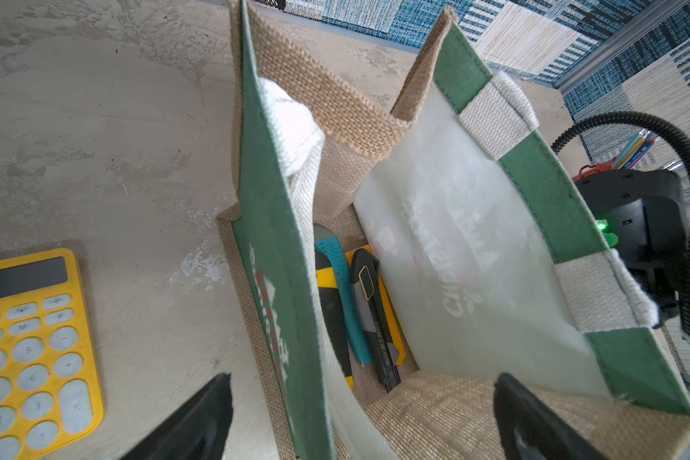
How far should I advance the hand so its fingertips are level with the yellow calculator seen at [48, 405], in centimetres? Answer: That'd be 6.0 centimetres.
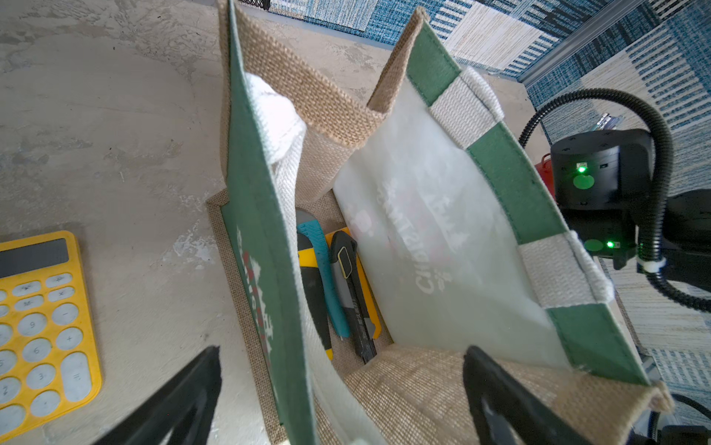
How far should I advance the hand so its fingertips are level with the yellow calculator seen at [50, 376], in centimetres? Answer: That'd be 6.0 centimetres.
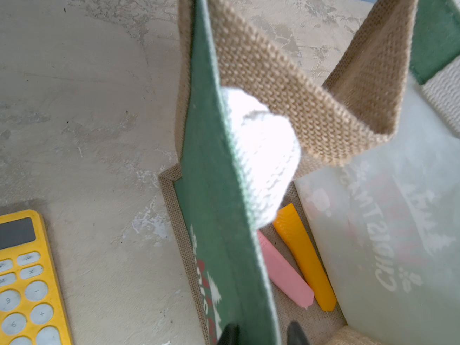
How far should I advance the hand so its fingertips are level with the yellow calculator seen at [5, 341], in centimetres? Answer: That'd be 6.3 centimetres.
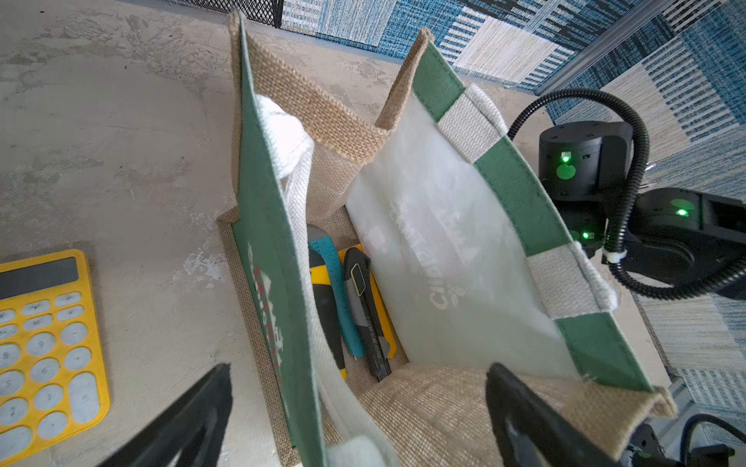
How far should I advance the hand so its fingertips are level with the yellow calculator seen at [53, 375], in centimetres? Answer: That'd be 7.2 centimetres.
